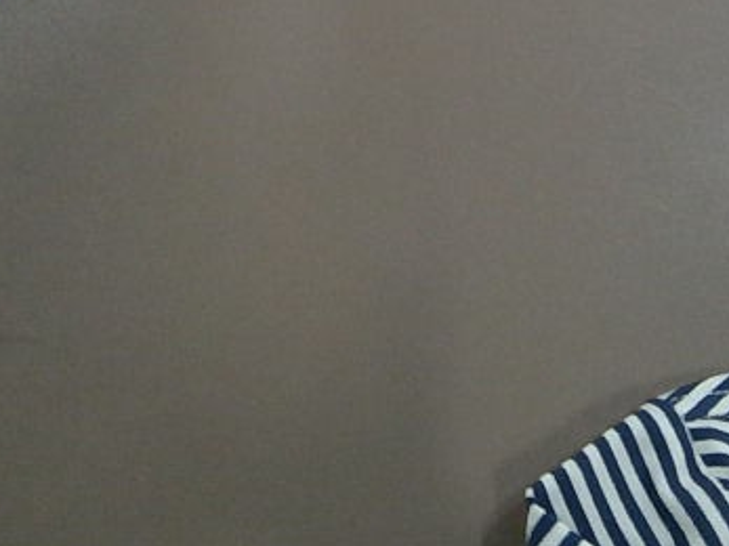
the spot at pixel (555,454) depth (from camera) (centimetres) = 23.3
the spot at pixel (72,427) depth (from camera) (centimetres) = 22.7
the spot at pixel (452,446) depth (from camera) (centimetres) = 23.2
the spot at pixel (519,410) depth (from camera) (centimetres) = 23.6
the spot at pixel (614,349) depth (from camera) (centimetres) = 24.4
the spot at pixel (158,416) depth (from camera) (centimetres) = 22.9
